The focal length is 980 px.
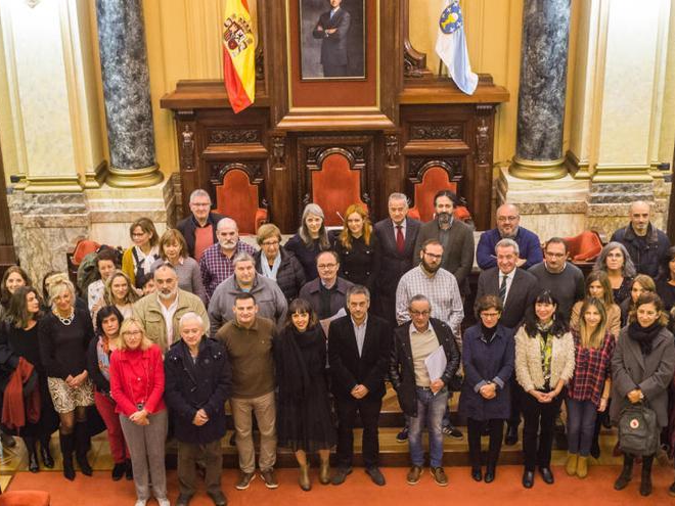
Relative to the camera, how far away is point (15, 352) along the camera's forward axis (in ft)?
22.3

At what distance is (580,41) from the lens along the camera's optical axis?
30.2 feet

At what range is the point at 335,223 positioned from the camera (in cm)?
965

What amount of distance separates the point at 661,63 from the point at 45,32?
18.4 ft

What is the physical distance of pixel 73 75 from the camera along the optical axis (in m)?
9.02

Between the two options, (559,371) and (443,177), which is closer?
(559,371)

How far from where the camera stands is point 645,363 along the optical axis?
256 inches

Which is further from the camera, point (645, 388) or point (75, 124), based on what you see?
point (75, 124)

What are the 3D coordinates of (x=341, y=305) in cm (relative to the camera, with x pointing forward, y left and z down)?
(690, -3, 37)

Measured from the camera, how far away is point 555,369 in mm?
6569

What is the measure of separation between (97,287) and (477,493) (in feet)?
10.1

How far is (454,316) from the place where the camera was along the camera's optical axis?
6960 millimetres

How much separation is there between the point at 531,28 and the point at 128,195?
4.15 m

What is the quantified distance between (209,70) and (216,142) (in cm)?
73

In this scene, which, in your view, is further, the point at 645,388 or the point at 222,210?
the point at 222,210

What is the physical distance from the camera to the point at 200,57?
9.60 meters

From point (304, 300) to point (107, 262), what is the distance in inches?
58.8

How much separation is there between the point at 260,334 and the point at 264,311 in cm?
36

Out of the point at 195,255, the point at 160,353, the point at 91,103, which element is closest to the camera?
the point at 160,353

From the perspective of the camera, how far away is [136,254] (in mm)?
7431

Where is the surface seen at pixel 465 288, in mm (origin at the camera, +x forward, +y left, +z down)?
(7577, -996, 278)

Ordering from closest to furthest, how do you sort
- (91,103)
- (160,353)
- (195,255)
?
(160,353) < (195,255) < (91,103)

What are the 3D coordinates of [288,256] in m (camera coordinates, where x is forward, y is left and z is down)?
(7.27, 0.36, 0.02)
